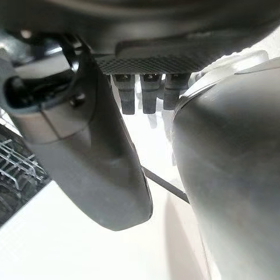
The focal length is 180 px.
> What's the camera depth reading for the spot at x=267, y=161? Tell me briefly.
Looks like 7.3 cm.
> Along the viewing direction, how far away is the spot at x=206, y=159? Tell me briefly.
Around 9.9 cm.
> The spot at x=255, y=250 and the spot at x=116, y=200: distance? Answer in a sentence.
It comes to 5.5 cm.
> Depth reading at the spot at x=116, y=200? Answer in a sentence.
It's roughly 6.4 cm from the lens.
